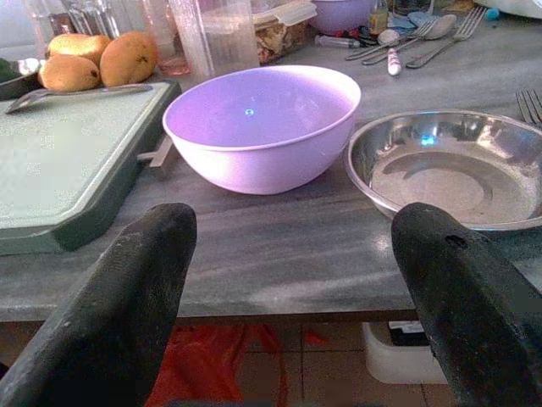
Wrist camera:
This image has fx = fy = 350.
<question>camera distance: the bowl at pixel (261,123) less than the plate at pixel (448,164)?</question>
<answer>Nope.</answer>
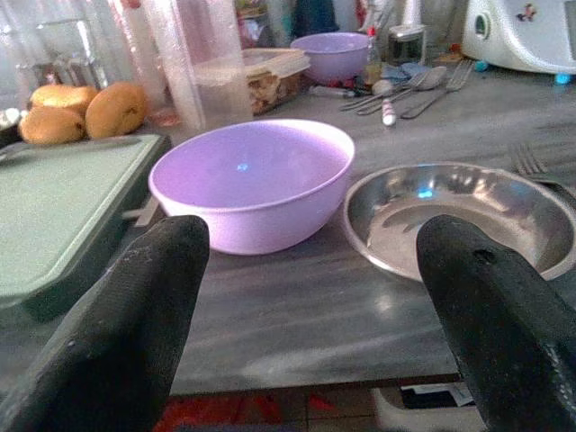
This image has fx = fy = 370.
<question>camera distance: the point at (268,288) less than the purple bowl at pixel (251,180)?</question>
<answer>Yep.</answer>
